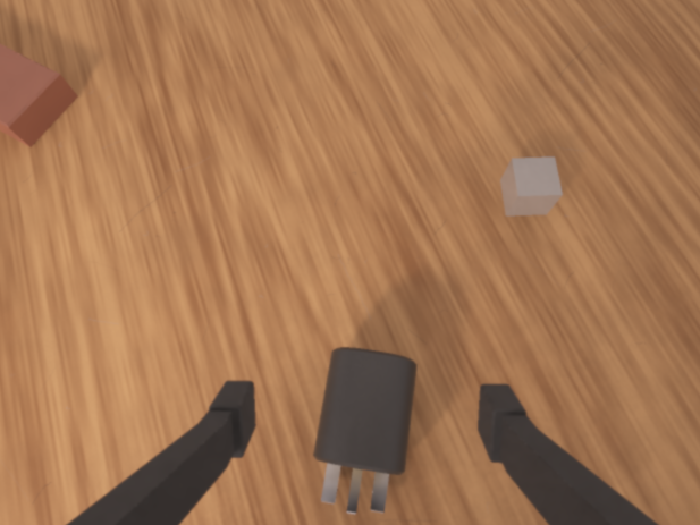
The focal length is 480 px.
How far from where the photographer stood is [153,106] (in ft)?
1.006

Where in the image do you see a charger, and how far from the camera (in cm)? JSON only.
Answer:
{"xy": [365, 421], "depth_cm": 19.6}

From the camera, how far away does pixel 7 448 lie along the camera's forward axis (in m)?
0.235

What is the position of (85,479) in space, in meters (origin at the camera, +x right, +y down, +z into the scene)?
(-0.126, 0.104, 0.229)

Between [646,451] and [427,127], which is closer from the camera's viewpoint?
[646,451]

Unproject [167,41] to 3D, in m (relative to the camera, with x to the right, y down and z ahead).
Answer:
(-0.124, -0.150, 0.326)

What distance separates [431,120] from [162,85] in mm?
175

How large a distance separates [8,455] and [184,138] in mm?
193

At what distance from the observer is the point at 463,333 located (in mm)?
250

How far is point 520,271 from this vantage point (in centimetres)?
26.1

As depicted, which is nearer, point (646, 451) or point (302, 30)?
point (646, 451)

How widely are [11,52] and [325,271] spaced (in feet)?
0.780

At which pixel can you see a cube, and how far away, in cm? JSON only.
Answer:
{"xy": [530, 186], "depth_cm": 25.3}

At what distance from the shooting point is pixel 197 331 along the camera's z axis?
0.254 metres

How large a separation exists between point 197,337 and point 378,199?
0.413ft

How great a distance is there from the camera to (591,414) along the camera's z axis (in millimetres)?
234

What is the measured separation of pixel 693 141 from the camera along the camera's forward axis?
0.288m

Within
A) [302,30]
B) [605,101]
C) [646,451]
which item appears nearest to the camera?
[646,451]

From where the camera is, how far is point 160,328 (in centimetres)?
25.5
